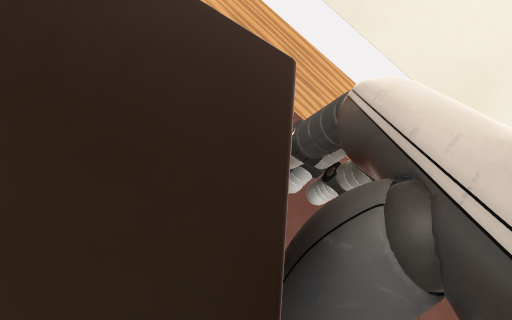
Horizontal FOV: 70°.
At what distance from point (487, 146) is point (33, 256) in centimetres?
9.6

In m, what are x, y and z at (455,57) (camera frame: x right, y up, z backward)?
(0.391, 0.201, -0.718)

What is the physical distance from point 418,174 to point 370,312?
0.132 ft

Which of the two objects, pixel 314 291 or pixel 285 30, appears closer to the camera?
pixel 314 291

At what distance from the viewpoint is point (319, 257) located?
106mm

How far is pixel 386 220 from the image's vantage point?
9.9 cm

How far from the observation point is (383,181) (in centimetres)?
10.9

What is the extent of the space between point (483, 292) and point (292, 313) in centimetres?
5.7

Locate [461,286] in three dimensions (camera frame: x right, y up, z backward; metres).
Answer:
(0.045, -0.028, -0.081)

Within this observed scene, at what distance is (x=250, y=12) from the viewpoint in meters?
0.566

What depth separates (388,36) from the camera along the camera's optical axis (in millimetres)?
748

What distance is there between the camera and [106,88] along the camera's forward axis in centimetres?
4.9

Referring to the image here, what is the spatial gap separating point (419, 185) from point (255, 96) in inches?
2.36

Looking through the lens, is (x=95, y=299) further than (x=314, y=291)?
No

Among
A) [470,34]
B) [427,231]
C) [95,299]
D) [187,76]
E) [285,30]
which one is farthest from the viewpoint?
[470,34]

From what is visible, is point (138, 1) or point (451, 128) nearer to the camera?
point (138, 1)

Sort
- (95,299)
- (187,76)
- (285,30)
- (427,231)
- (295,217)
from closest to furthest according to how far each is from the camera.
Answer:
(95,299) → (187,76) → (427,231) → (295,217) → (285,30)

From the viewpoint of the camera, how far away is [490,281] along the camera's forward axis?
2.88 inches

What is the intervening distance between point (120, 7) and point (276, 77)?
31 mm

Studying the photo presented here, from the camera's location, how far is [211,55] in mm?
65

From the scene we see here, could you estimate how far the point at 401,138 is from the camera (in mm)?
113

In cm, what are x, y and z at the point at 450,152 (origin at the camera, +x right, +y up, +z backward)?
(5.1, 0.2, -9.5)
